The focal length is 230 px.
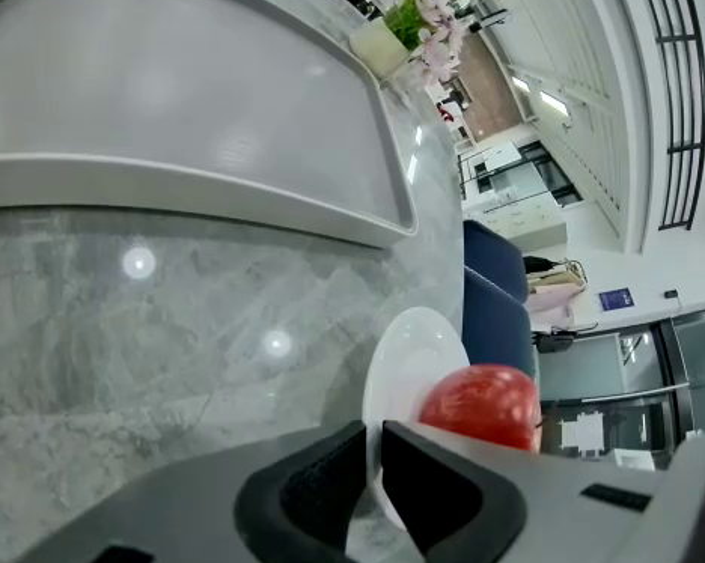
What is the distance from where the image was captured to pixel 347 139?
0.202m

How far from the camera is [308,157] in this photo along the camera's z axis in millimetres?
160

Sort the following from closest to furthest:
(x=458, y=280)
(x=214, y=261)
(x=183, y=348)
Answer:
(x=183, y=348)
(x=214, y=261)
(x=458, y=280)

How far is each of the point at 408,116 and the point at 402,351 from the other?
489 millimetres

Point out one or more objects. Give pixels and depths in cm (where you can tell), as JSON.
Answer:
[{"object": "plate", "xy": [410, 360], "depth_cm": 13.7}, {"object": "apple", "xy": [481, 402]}]

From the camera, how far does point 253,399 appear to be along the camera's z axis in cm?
9.8

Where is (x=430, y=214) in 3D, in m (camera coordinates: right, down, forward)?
(0.117, -0.105, 0.336)

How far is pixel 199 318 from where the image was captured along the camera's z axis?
0.304 feet

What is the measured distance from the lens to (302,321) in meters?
0.132

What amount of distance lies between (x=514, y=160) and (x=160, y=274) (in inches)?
255.23

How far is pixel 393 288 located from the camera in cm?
21.2

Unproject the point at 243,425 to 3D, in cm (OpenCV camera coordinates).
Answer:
(-5.3, 6.6, 9.0)

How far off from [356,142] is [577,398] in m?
3.747

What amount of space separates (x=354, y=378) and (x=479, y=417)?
84 millimetres

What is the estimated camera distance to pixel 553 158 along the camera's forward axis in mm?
4283

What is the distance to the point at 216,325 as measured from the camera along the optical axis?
0.318 feet

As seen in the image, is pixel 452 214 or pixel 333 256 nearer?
pixel 333 256

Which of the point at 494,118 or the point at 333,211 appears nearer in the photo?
the point at 333,211
